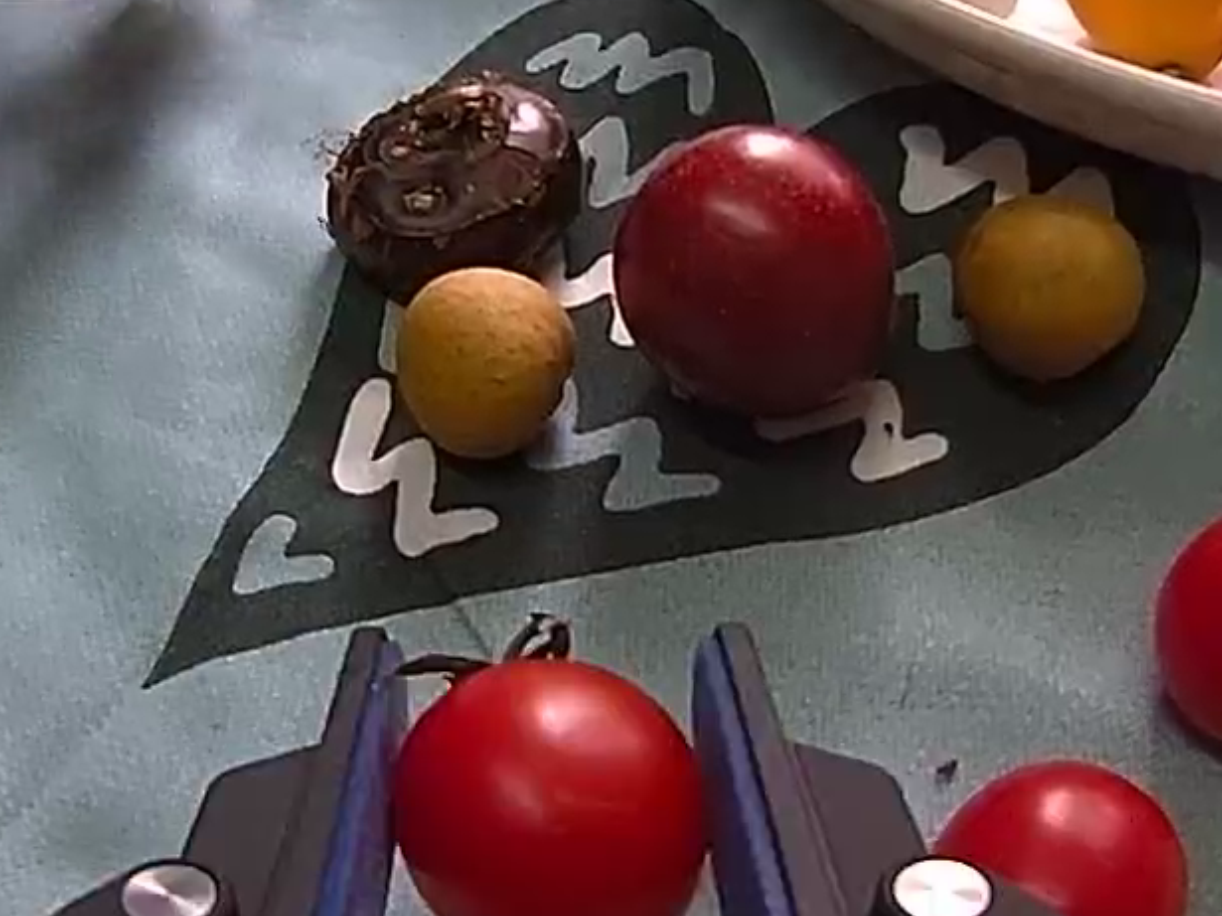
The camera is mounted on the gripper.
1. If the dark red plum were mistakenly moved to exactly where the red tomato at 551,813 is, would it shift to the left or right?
left
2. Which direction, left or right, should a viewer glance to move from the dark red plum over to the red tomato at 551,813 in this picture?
left
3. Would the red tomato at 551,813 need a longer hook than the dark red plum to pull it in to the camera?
no
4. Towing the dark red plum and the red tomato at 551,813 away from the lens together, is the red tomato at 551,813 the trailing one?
yes
